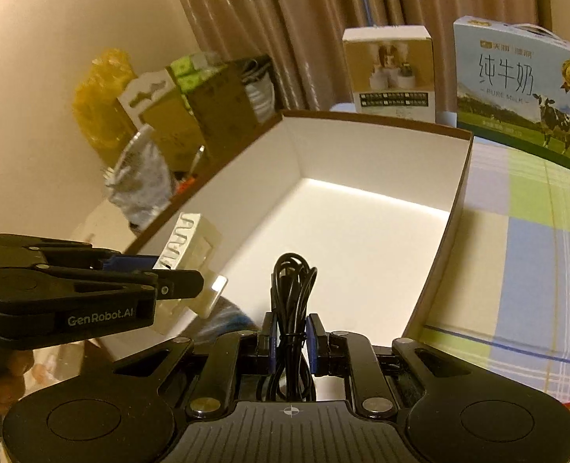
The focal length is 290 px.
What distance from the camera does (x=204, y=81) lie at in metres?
0.95

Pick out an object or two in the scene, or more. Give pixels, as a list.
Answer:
- bundled black cable [292,288]

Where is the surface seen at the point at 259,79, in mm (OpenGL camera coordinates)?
(-120, 705, -1228)

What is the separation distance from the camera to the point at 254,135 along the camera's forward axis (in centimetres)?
34.5

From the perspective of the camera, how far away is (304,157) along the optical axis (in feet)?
1.33

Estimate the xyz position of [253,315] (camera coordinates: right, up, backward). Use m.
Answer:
(-0.034, -0.087, -0.299)

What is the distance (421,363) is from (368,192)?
328mm

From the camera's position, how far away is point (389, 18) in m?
0.94

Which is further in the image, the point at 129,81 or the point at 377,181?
the point at 129,81

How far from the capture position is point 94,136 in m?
1.12

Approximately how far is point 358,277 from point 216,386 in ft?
0.82

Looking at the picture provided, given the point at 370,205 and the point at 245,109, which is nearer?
the point at 370,205

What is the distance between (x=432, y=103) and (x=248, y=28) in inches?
52.97

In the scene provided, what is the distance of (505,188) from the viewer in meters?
0.32

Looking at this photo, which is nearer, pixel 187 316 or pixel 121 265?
pixel 121 265

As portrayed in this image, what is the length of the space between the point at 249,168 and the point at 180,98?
2.375 ft

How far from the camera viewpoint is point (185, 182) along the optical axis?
96.8cm

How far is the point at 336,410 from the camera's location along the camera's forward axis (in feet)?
0.17
